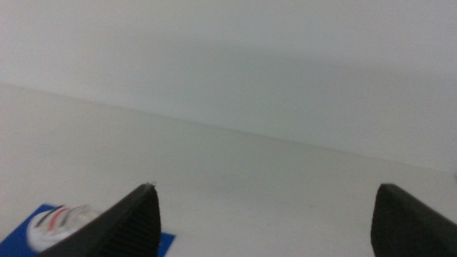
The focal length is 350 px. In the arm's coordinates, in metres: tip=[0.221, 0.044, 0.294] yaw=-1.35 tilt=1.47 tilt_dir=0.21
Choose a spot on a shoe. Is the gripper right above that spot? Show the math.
Shoe: pixel (58, 222)
Going straight down, the gripper lands: below the image
Error right in the image ≈ -0.223 m
Error up in the image ≈ 0.232 m
Image right, in the arm's axes = (cos(yaw), sin(yaw)) = (cos(-1.35), sin(-1.35)) = (0.219, -0.976)
Image up, in the arm's axes = (-sin(yaw), cos(yaw)) = (0.976, 0.219)
Move = error right × image right + error up × image up = -0.223 × (0.219, -0.976) + 0.232 × (0.976, 0.219) = (0.178, 0.268) m
Goal = tip + move = (0.221, 0.044) + (0.178, 0.268) = (0.399, 0.312) m
Distance to move = √(0.178² + 0.268²) = 0.322 m
Lined up (within 0.02 m)? 0.322 ≥ 0.02, so no
